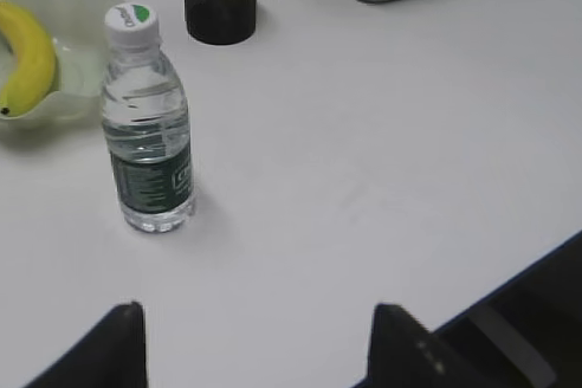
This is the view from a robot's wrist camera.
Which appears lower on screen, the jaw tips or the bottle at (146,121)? the jaw tips
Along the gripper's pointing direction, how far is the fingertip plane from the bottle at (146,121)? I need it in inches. 10.2 inches
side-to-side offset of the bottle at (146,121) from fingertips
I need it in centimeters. left 6.6 centimeters
